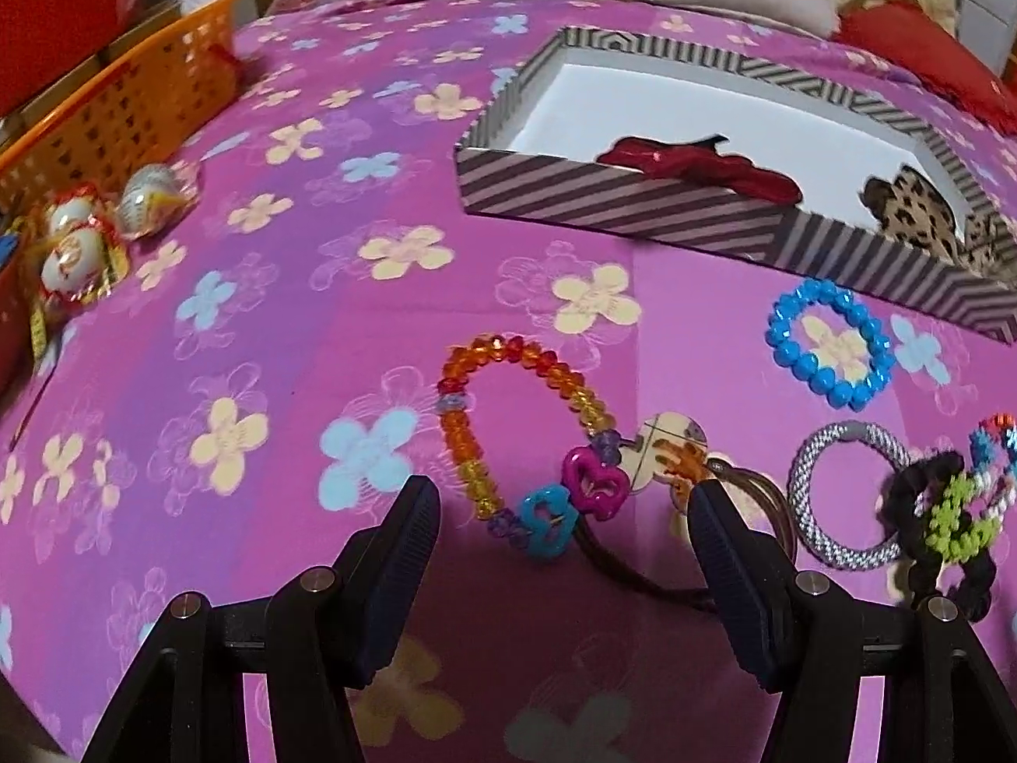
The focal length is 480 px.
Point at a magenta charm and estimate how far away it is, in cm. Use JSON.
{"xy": [594, 483], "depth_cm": 14.1}
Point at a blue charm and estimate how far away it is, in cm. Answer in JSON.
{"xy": [545, 520], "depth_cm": 13.6}
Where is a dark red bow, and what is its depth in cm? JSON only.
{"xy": [693, 164], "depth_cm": 17.1}
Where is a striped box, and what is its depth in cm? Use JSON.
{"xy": [631, 207], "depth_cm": 19.8}
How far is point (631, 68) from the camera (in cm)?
33.4
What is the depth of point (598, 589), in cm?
13.0
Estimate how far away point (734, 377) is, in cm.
17.3
